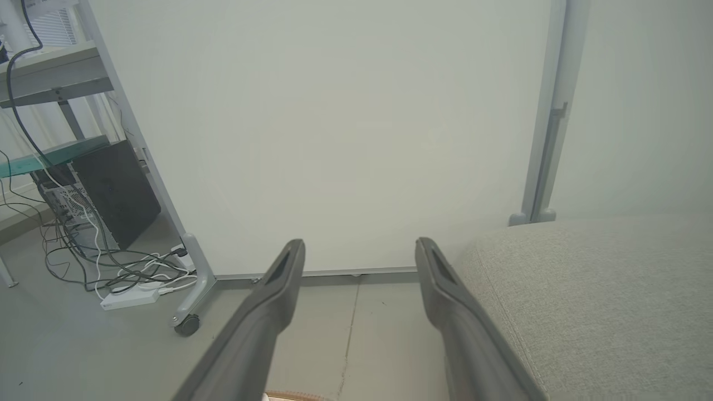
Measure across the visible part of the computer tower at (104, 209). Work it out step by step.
Physical size ≈ 45.7 cm
Opposite edges: (79, 156), (123, 249)
Size in pixels = sqrt((123 - 79)^2 + (249 - 156)^2) = 103 px
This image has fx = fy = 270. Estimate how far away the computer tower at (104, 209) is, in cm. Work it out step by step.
Distance from the camera = focal length * physical size / size in pixels = 270 * 45.7 / 103 = 119.8 cm
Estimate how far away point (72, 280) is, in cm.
112.7
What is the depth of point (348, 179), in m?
0.713
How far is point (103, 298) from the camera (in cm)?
96.7
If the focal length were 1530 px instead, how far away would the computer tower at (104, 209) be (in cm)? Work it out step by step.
Distance from the camera = focal length * physical size / size in pixels = 1530 * 45.7 / 103 = 678.8 cm
